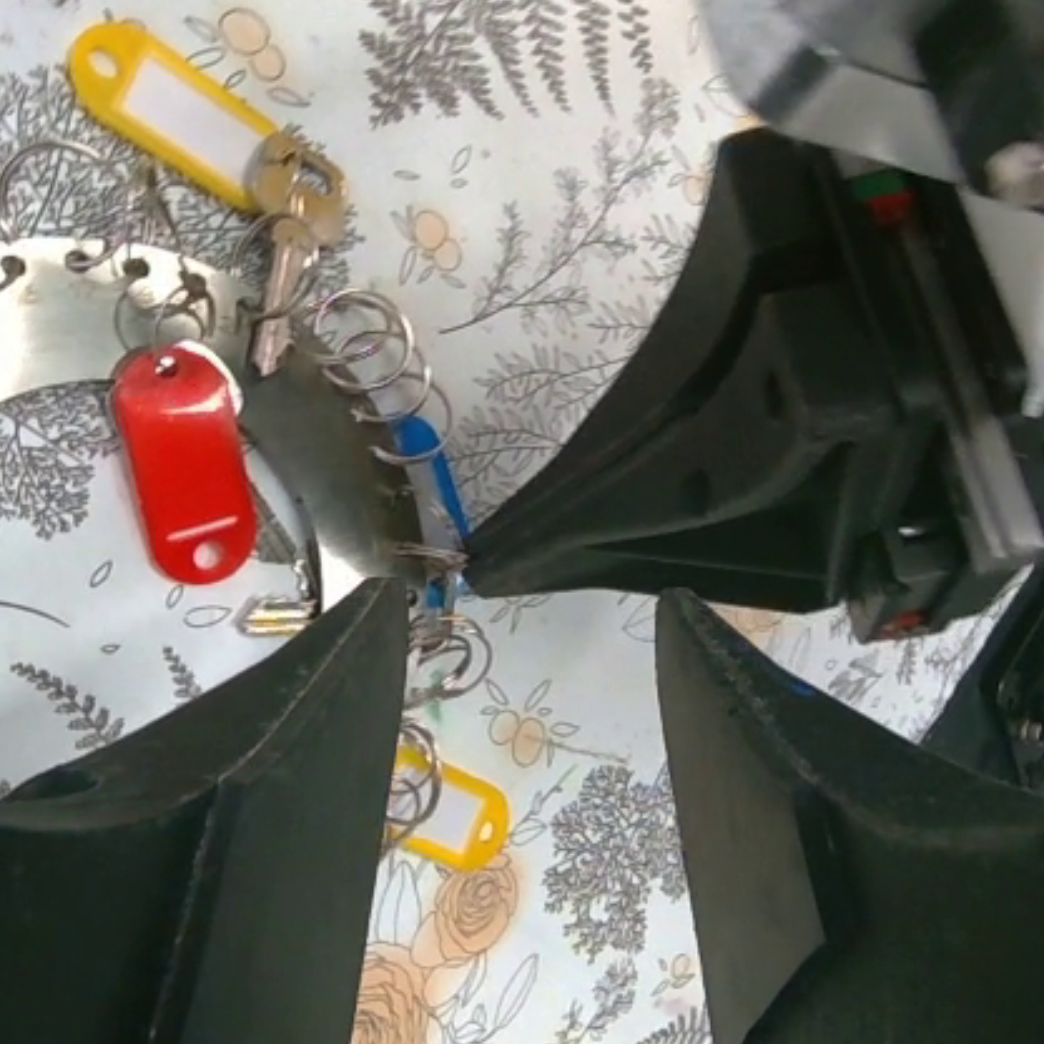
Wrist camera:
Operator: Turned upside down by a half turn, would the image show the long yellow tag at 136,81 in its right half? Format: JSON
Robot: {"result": "yes"}
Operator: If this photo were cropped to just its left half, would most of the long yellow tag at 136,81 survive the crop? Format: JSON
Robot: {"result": "yes"}
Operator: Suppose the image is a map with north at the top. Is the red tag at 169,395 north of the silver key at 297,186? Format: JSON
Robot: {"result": "no"}
